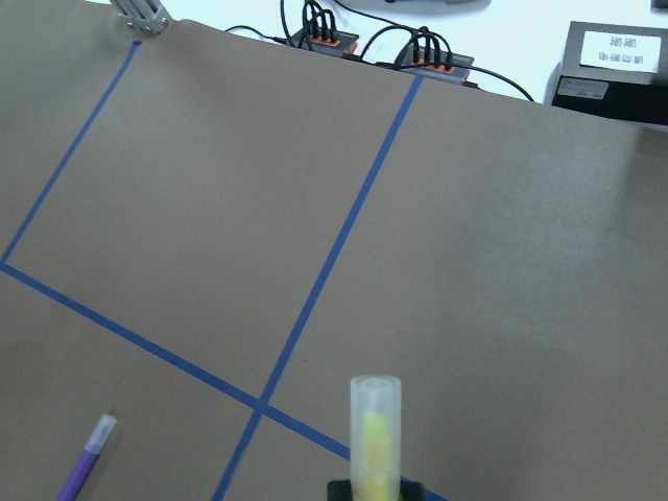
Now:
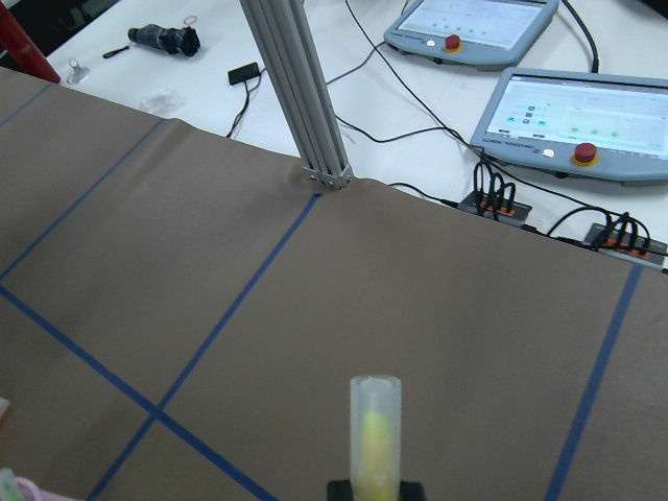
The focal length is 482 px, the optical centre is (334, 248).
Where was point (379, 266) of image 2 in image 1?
[194, 108]
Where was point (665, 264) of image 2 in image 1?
[469, 77]
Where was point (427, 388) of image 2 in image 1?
[231, 212]
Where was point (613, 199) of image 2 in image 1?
[435, 19]
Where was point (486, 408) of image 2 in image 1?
[279, 222]
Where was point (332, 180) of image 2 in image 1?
[148, 24]
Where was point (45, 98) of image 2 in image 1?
out of view
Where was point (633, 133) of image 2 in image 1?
out of view
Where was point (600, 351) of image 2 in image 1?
[377, 159]
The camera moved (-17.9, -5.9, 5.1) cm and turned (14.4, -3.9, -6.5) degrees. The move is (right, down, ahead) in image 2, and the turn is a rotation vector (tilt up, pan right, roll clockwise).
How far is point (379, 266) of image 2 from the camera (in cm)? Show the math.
Match in image 1: (194, 108)
Lens distortion: small
Without the rotation = (194, 108) rotated by (-14.4, 3.9, 6.5) degrees = (243, 222)
Disparity in x = 243 - 379 = -136 px
Pixels from centre = 243 - 334 = -91 px
Depth = (focal length * move right - pixels from centre * move ahead) / disparity = (482 * (-17.9) - (-91) * 5.1) / (-136) = (-8627.8 - (-464.1)) / (-136) = -8163.7 / (-136) = 60.0 cm
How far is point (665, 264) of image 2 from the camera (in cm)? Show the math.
Match in image 1: (469, 77)
Lens distortion: small
Without the rotation = (469, 77) rotated by (-14.4, 3.9, 6.5) degrees = (509, 220)
Disparity in x = 509 - 665 = -156 px
Pixels from centre = 509 - 334 = 175 px
Depth = (focal length * move right - pixels from centre * move ahead) / disparity = (482 * (-17.9) - 175 * 5.1) / (-156) = (-8627.8 - 892.5) / (-156) = -9520.3 / (-156) = 61.0 cm
